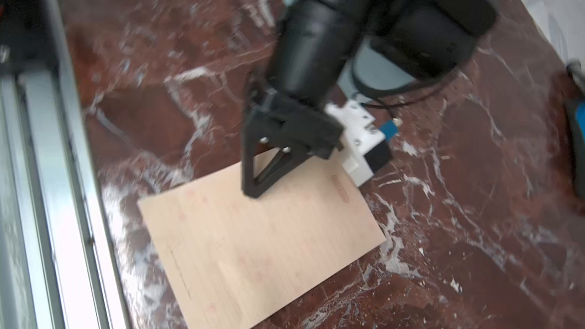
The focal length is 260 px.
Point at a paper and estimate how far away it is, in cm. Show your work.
Pixel: (245, 251)
Edges: (169, 281), (365, 202)
Size in the image = √((365 − 169)² + (281 − 202)²) = 211 px
True size ≈ 21.1 cm
Distance = focal length × true size / size in the image = 260 × 21.1 / 211 = 26.0 cm
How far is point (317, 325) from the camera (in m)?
0.243
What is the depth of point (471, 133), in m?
0.355
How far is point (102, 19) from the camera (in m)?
0.283
